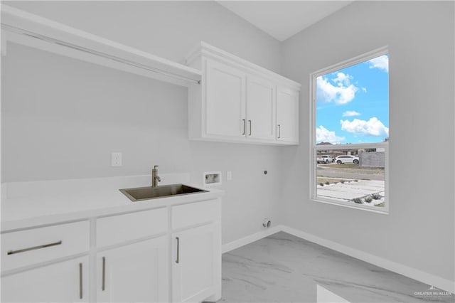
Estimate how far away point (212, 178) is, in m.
2.426
